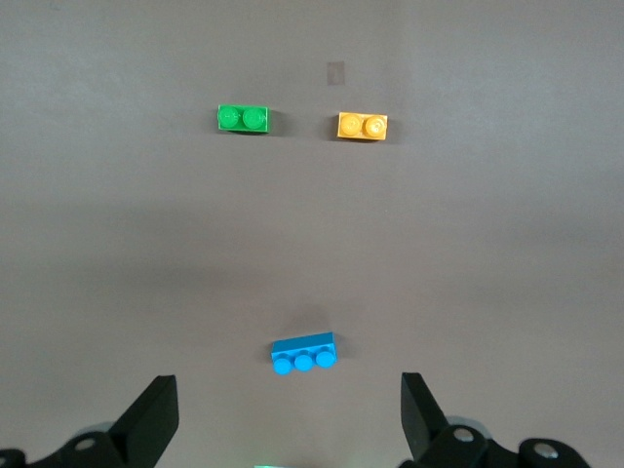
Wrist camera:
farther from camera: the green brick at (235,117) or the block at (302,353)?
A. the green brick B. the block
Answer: B
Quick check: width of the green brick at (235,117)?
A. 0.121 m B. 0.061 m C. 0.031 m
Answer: C
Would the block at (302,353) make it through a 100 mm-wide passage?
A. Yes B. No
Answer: A
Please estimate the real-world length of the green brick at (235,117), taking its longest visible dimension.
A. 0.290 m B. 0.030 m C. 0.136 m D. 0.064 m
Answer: D
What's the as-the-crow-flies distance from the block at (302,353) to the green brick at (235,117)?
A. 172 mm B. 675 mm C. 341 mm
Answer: C
